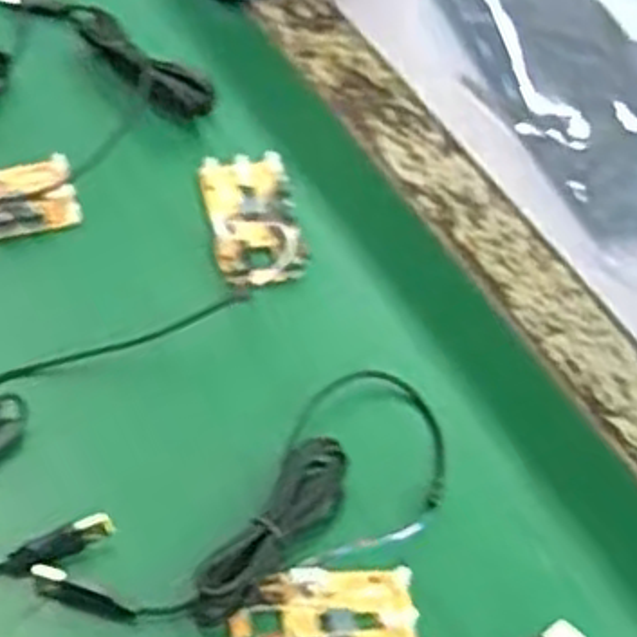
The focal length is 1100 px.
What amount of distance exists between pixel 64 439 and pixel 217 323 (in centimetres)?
9.4

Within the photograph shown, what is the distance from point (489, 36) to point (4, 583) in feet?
1.427

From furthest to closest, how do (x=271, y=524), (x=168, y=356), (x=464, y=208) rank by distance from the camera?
1. (x=464, y=208)
2. (x=168, y=356)
3. (x=271, y=524)

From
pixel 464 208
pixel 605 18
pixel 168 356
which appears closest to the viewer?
pixel 168 356

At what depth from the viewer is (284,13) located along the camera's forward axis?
2.303 ft

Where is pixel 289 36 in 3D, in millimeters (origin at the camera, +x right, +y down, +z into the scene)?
(-19, -174, 691)

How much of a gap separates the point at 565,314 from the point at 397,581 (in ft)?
0.609

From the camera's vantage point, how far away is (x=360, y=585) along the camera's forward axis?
489mm

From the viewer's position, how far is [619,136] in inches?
25.77

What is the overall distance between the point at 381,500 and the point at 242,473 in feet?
0.218

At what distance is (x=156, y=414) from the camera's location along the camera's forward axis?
20.48 inches

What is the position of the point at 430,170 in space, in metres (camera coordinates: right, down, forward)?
(0.062, -0.084, 0.642)

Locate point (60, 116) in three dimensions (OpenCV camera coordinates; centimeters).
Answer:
(-15.0, -11.7, 62.7)

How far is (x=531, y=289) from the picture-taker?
60.6 cm

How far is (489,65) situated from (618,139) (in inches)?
3.49

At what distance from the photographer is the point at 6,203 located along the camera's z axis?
57.3 centimetres

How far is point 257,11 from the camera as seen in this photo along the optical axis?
695 mm

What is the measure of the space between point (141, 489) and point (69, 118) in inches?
9.40

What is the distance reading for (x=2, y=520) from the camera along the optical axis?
48.9 cm

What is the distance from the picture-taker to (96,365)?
1.744 ft

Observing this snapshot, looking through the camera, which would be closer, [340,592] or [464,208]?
[340,592]

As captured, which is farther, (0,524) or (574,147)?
(574,147)

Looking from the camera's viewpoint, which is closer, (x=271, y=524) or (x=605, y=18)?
(x=271, y=524)
